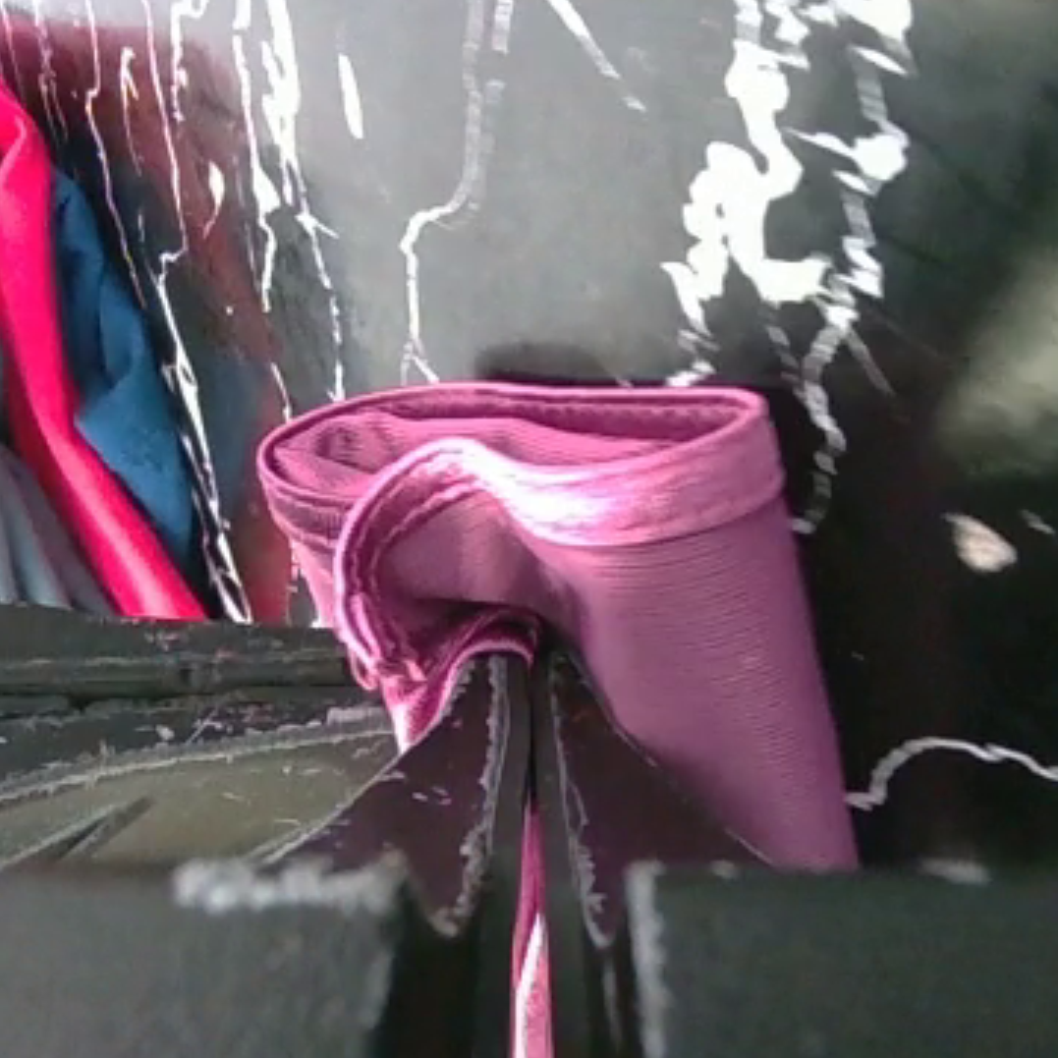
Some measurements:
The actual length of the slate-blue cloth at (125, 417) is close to 8.8cm.
